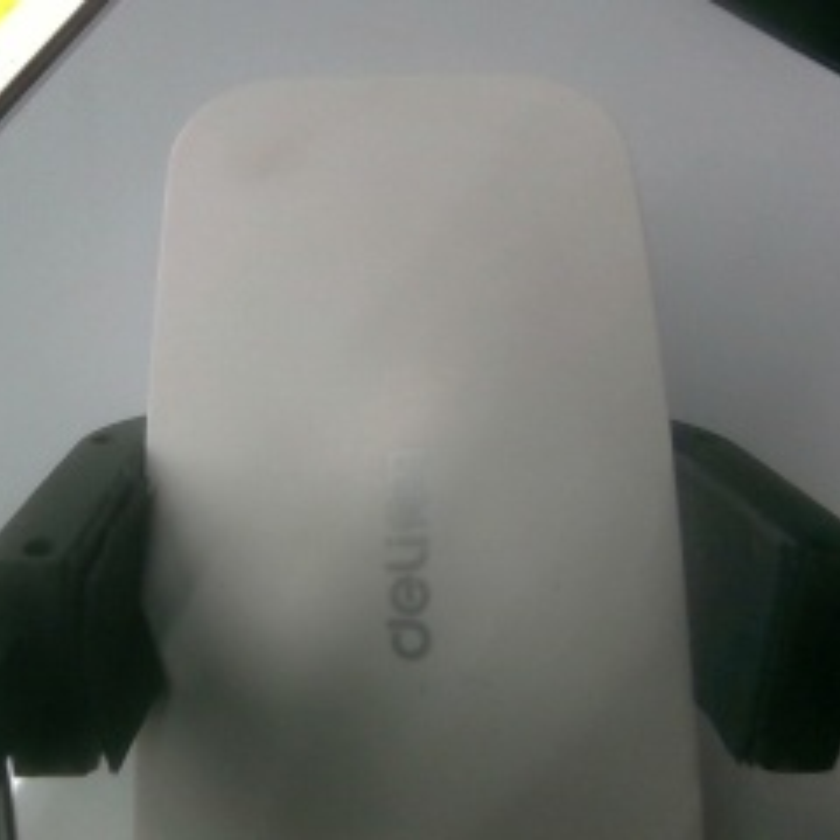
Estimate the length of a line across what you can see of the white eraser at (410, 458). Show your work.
Real span ≈ 6.0 cm
Endpoints: (148, 458), (670, 458)
Span in pixels = 670 - 148 = 522 px
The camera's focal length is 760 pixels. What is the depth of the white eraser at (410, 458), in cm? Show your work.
Depth = focal length × real span / span in pixels = 760 × 6.0 / 522 = 8.7 cm
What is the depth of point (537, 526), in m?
0.085
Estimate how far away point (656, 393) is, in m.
0.089
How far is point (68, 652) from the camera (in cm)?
7.0
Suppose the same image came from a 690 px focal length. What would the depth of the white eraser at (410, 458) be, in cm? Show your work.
Depth = focal length × real span / span in pixels = 690 × 6.0 / 522 = 7.9 cm
